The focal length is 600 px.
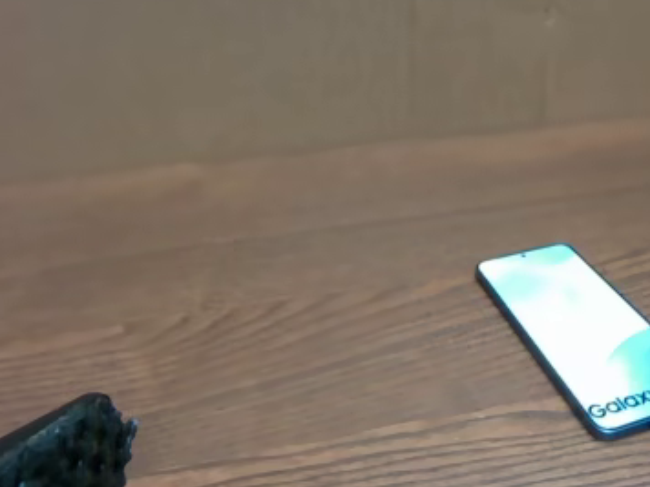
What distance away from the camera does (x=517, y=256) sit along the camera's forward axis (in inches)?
16.22

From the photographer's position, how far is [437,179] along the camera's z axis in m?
0.545

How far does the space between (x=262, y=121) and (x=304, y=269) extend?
225 millimetres

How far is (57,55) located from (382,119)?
30.8 cm

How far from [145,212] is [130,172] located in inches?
3.71

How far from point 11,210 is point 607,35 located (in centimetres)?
60.9

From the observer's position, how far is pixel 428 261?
43.3 cm

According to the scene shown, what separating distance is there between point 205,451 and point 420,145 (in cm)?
39.9

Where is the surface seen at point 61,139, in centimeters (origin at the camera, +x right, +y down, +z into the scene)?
(-25.0, -10.1, 60.6)

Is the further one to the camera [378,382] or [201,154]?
[201,154]

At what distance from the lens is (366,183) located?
0.551m

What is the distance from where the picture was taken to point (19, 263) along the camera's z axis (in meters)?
0.489

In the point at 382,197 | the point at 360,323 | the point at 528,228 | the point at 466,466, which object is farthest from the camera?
the point at 382,197

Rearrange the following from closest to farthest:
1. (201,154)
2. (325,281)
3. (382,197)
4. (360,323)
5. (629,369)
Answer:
(629,369) < (360,323) < (325,281) < (382,197) < (201,154)

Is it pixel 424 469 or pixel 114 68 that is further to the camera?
pixel 114 68

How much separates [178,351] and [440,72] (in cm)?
38.7

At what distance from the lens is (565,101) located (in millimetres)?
626

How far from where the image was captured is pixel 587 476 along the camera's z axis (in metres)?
0.271

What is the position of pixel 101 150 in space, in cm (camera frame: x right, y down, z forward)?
(-21.6, -9.2, 61.4)

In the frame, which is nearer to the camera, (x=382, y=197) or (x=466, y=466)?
(x=466, y=466)

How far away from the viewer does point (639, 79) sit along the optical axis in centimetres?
61.9

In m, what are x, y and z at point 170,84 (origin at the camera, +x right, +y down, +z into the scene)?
(-0.145, -0.153, 0.587)

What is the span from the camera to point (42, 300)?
445 mm
